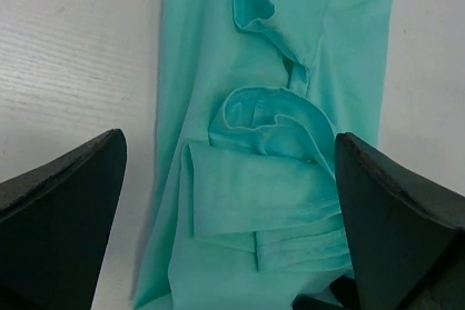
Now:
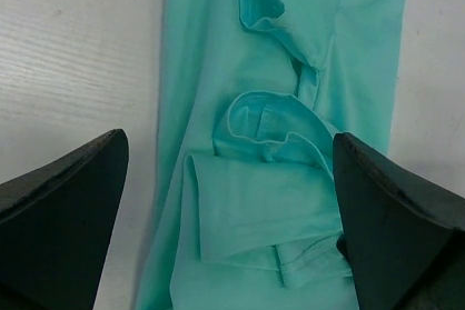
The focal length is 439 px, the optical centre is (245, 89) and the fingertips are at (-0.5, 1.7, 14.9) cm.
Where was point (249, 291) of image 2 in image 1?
[241, 275]
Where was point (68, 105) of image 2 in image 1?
[70, 96]
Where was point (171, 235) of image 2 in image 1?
[170, 221]
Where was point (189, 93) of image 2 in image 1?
[186, 87]
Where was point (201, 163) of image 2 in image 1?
[197, 152]
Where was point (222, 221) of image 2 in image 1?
[214, 206]
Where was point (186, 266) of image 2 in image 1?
[183, 250]
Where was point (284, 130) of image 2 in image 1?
[276, 122]
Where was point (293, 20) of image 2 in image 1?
[283, 21]
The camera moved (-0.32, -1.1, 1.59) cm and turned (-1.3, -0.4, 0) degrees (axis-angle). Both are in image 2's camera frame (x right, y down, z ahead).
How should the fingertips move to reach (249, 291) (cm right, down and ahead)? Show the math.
In image 1: (241, 275)
Lens distortion: small
With the camera's turn undone = (241, 275) rotated by (1.3, 0.4, 0) degrees = (244, 263)
Parallax in y = 263 - 291 = -28 px
Pixels from centre = 263 - 89 = 174 px
Depth = (focal length * move down - pixels from centre * move ahead) / parallax = (439 * (-1.1) - 174 * 1.59) / (-28) = (-482.9 - 276.66) / (-28) = -759.56 / (-28) = 27.1 cm
Right of the camera = (x - centre x) * depth / focal length = (249 - 245) * 27.1 / 439 = 0.2 cm
Down from the camera = (y - centre y) * depth / focal length = (291 - 89) * 27.1 / 439 = 12.5 cm
Offset = (right, down, depth) - fingertips = (0.2, 12.5, 27.1) - (-0.5, 1.7, 14.9) = (0.7, 10.8, 12.2) cm
Between the fingers? no
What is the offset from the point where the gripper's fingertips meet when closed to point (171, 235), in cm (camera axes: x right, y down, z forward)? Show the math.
In image 1: (170, 221)
Lens distortion: small
With the camera's turn undone = (170, 221) rotated by (1.3, 0.4, 0) degrees = (174, 210)
Parallax in y = 210 - 235 = -25 px
Pixels from centre = 210 - 89 = 121 px
Depth = (focal length * move down - pixels from centre * move ahead) / parallax = (439 * (-1.1) - 121 * 1.59) / (-25) = (-482.9 - 192.39) / (-25) = -675.29 / (-25) = 27.0 cm
Right of the camera = (x - centre x) * depth / focal length = (171 - 245) * 27.0 / 439 = -4.6 cm
Down from the camera = (y - centre y) * depth / focal length = (235 - 89) * 27.0 / 439 = 9.0 cm
Offset = (right, down, depth) - fingertips = (-4.6, 9.0, 27.0) - (-0.5, 1.7, 14.9) = (-4.1, 7.3, 12.1) cm
Between the fingers? no
